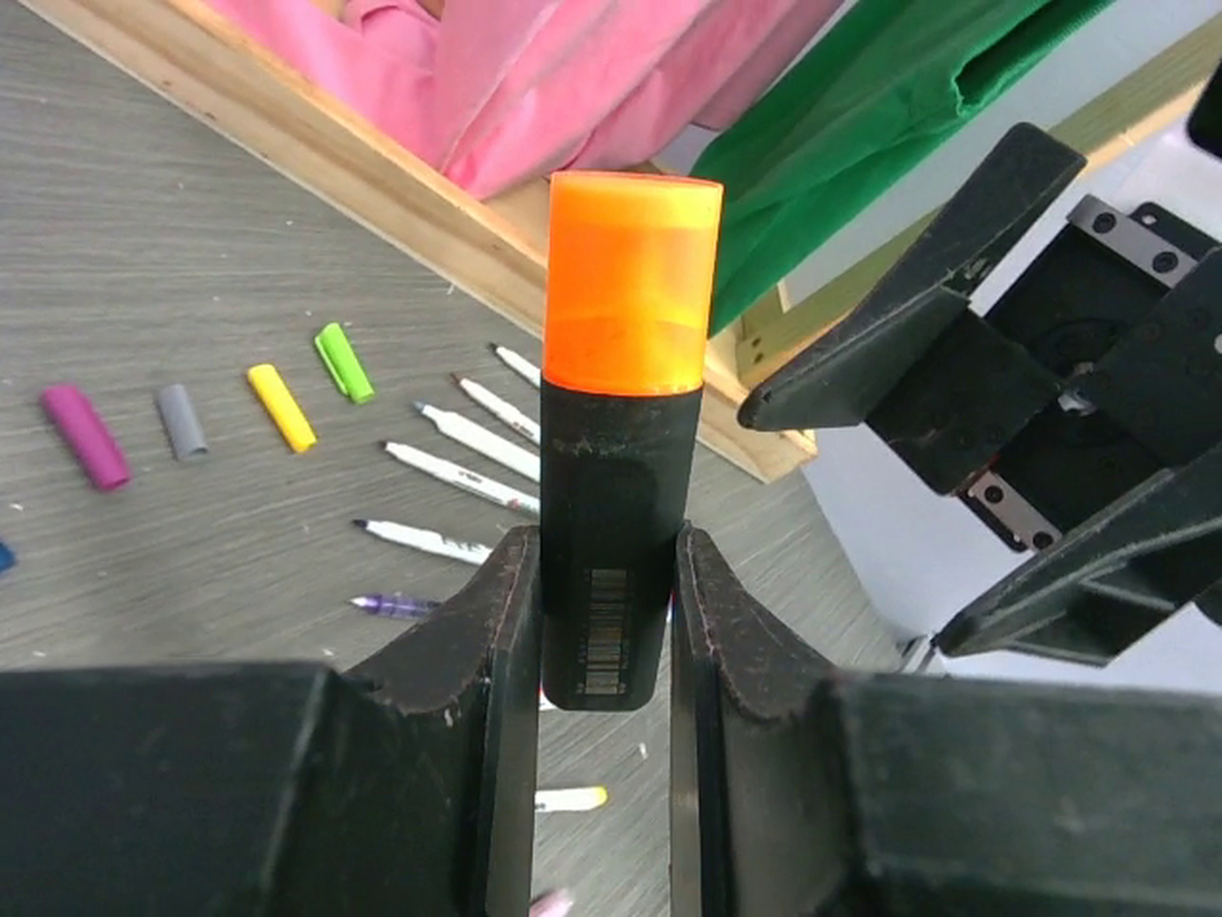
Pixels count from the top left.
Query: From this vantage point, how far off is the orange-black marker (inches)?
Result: Judging by eye, the orange-black marker is 4.3 inches from the camera.
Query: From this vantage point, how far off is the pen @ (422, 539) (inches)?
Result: Judging by eye, the pen @ (422, 539) is 14.3 inches from the camera.
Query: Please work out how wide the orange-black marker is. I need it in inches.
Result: Edge to edge, the orange-black marker spans 1.0 inches.
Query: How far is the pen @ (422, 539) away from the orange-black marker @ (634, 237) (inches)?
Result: Measured point to point, the pen @ (422, 539) and the orange-black marker @ (634, 237) are 11.0 inches apart.
